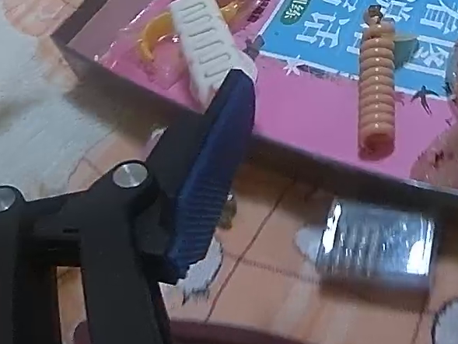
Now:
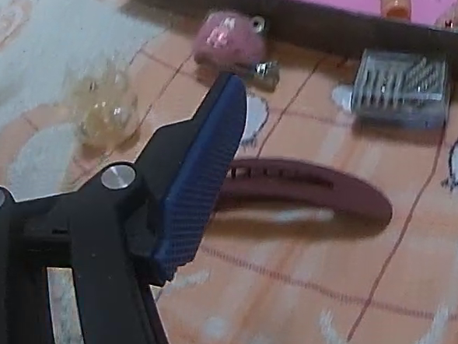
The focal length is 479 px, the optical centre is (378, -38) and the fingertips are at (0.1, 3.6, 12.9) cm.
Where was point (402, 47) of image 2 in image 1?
[379, 198]
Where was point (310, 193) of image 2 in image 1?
out of view
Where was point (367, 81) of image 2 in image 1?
[335, 242]
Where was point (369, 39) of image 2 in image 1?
[340, 183]
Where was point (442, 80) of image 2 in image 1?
[426, 245]
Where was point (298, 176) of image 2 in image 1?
out of view
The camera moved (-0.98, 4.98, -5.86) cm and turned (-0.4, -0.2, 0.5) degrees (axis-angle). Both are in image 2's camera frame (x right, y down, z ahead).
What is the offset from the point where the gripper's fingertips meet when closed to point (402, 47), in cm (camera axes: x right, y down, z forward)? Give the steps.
In image 1: (379, 198)
Lens distortion: too large to triangulate
Depth ≈ 23.2 cm
Right of the camera = (x − centre x) × depth ÷ focal length = (402 − 378) × 23.2 ÷ 479 = 1.2 cm
Down from the camera = (y − centre y) × depth ÷ focal length = (47 − (-38)) × 23.2 ÷ 479 = 4.1 cm
Offset = (right, down, depth) − fingertips = (1.2, 4.1, 23.2) − (0.1, 3.6, 12.9) = (1.1, 0.5, 10.3) cm
Between the fingers? no
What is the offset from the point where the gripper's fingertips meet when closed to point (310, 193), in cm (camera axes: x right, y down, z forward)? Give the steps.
In image 1: out of view, so can't triangulate
Depth ≈ 17.7 cm
Right of the camera ≈ -2.8 cm
Down from the camera ≈ 9.4 cm
Offset = (right, down, depth) − fingertips = (-2.8, 9.4, 17.7) − (0.1, 3.6, 12.9) = (-2.9, 5.8, 4.8) cm
Between the fingers? no
